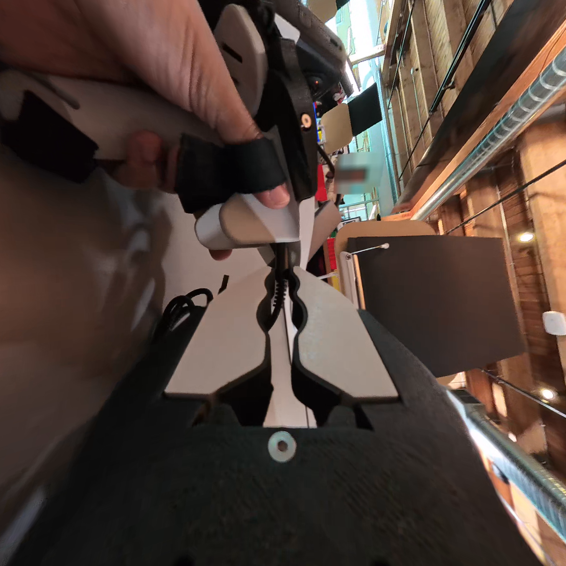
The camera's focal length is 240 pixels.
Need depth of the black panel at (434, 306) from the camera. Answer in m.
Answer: 0.49
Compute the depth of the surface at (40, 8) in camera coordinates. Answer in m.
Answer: 0.07
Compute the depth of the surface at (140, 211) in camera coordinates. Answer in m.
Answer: 0.16
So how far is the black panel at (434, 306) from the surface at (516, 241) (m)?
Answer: 4.48
